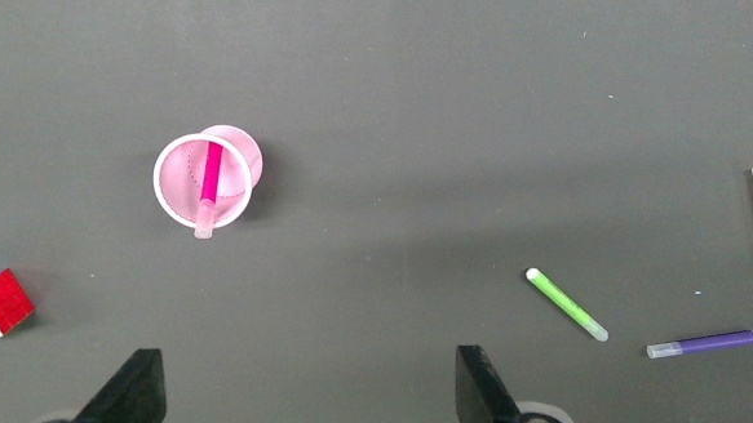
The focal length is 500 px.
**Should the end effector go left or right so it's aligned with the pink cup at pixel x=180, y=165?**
Left.

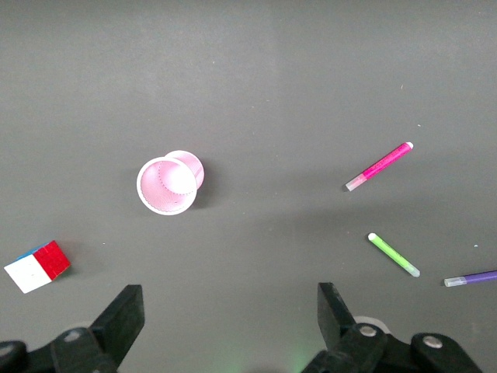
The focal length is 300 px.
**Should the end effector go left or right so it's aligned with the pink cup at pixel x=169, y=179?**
Left.

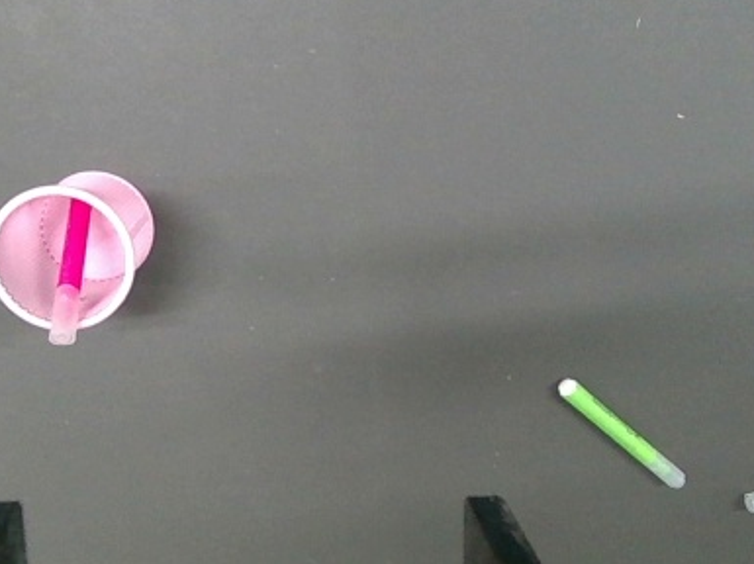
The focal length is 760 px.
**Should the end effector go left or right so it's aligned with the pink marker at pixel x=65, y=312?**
Left.

